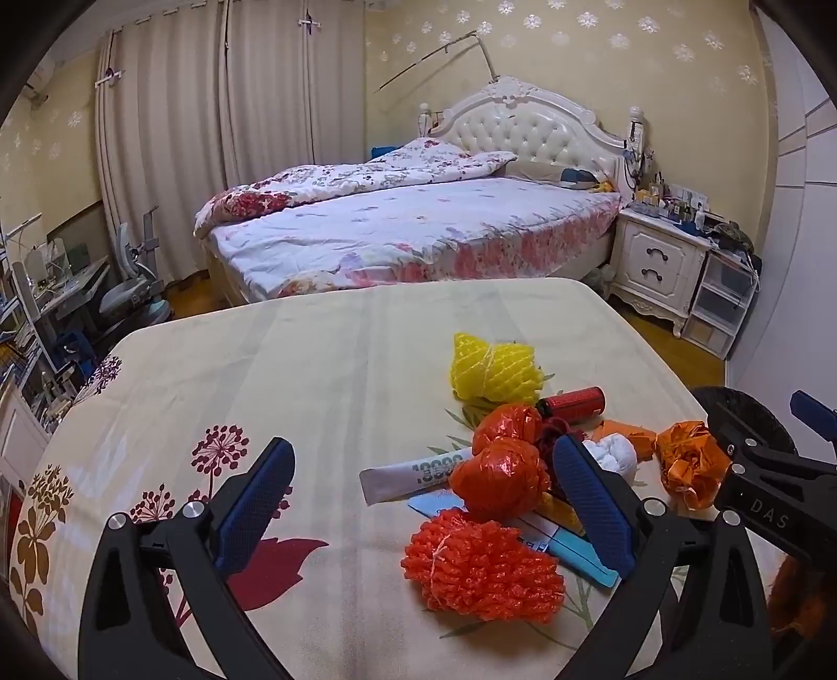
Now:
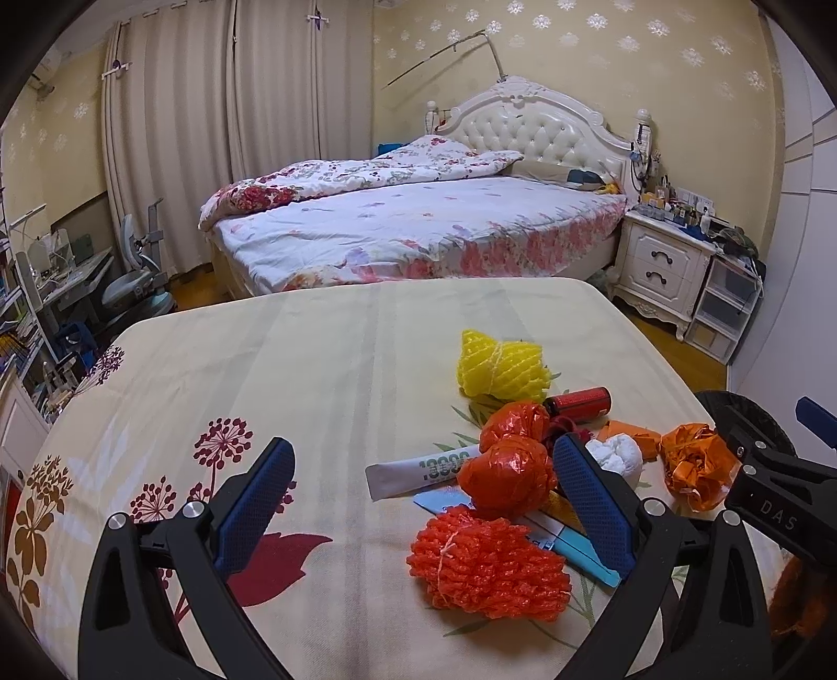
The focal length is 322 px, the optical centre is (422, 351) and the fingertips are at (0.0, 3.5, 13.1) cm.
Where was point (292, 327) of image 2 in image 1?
[287, 333]
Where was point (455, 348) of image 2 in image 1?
[448, 351]
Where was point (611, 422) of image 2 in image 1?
[606, 422]
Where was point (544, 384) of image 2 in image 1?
[537, 385]
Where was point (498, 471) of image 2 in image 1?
[489, 474]
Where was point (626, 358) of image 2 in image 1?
[622, 356]
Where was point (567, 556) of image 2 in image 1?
[562, 557]
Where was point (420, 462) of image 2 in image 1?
[414, 465]
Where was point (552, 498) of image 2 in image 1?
[545, 500]
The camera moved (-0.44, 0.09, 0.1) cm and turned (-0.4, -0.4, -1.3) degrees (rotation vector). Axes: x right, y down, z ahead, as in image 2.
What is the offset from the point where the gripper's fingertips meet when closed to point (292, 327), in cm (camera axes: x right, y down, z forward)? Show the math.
Same point in image 1: (287, 333)
Lens distortion: small
With the camera's turn undone = (287, 333) rotated by (0.4, 0.4, 1.3) degrees = (290, 328)
Shift in x = 290 - 292 = -2 px, too small to triangulate
Estimated depth ≈ 34.5 cm
Right of the camera ≈ -14.8 cm
Down from the camera ≈ -2.8 cm
From the fingertips = (right, down, depth) - fingertips = (-14.8, -2.8, 34.5) - (0.0, 3.5, 13.1) = (-14.8, -6.3, 21.4) cm
Would the fingertips close on that exact spot? no
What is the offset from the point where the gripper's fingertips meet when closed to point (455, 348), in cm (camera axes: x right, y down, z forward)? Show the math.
Same point in image 1: (448, 351)
Lens distortion: small
With the camera's turn undone = (448, 351) rotated by (0.4, 0.4, 1.3) degrees = (450, 349)
Shift in x = 450 - 455 = -5 px, too small to triangulate
Estimated depth ≈ 30.9 cm
Right of the camera = (x - centre x) * depth / focal length = (455 - 422) * 30.9 / 322 = 3.2 cm
Down from the camera = (y - centre y) * depth / focal length = (348 - 351) * 30.9 / 322 = -0.3 cm
From the fingertips = (right, down, depth) - fingertips = (3.2, -0.3, 30.9) - (0.0, 3.5, 13.1) = (3.2, -3.8, 17.8) cm
Would the fingertips close on that exact spot? no
